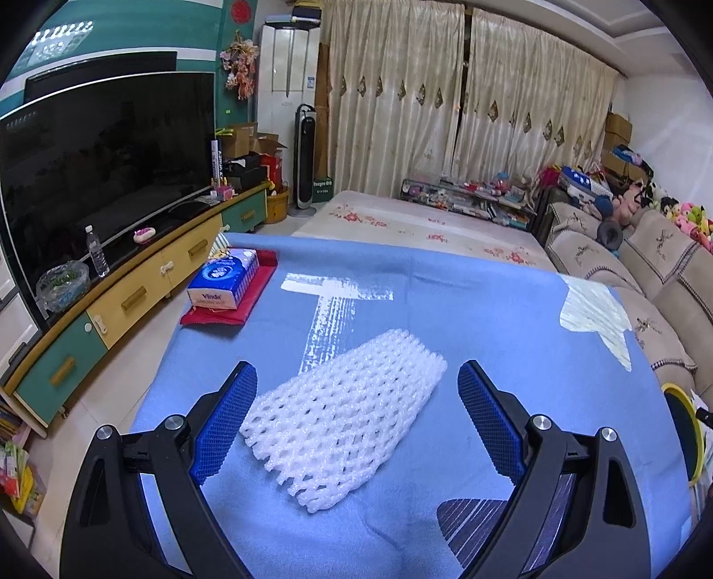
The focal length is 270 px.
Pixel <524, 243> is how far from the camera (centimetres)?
182.1
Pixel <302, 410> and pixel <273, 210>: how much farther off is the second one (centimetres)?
186.8
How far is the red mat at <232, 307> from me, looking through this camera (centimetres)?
23.5
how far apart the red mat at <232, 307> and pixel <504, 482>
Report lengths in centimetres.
26.4
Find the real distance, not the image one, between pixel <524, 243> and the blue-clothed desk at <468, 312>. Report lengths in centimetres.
200.6
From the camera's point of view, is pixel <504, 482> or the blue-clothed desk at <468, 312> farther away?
blue-clothed desk at <468, 312>
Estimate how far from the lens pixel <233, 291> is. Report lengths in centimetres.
22.9
